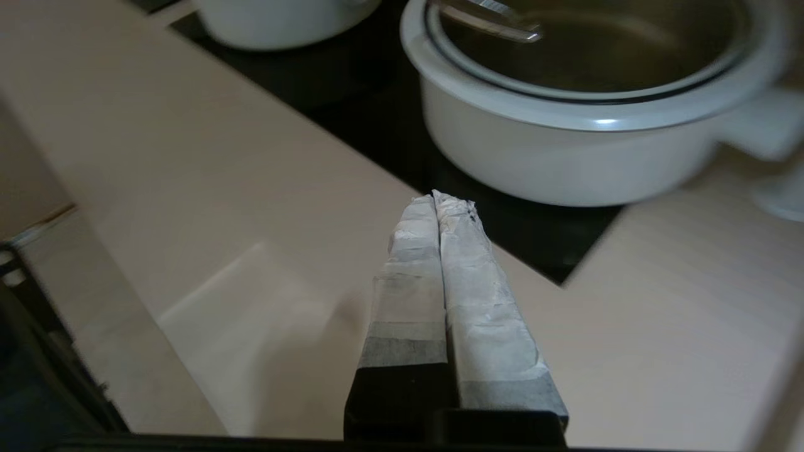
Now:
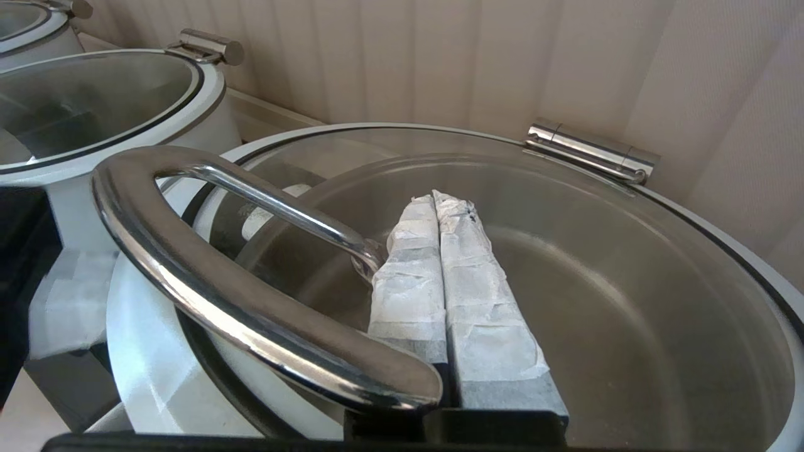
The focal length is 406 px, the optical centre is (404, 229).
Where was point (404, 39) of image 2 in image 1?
out of view
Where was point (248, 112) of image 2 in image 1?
out of view
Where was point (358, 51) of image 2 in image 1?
out of view
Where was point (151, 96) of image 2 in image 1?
out of view
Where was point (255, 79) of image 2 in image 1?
out of view
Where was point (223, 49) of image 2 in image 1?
out of view
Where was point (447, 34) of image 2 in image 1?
out of view
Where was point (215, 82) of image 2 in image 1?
out of view
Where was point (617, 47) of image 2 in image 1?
out of view
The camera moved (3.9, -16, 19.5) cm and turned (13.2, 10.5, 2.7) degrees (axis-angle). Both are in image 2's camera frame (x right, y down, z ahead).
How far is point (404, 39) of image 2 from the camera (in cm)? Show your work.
In image 1: out of view, so can't triangulate
Depth by eye ~ 45.8 cm
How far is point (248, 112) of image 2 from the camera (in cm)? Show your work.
In image 1: out of view, so can't triangulate
Depth by eye ~ 65.8 cm
